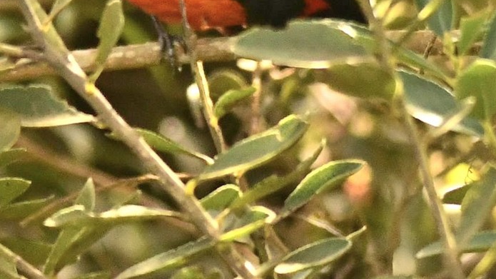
Q1. Next: overall length of the green leaf near column 307, row 43.
A1. 53 mm

Q2. will need to grip the green leaf near column 307, row 43, how wide is it
A2. 18 mm

Q3. Of the two, the green leaf near column 307, row 43 and the thin twig near column 193, row 61, which is closest to the camera?
A3. the green leaf

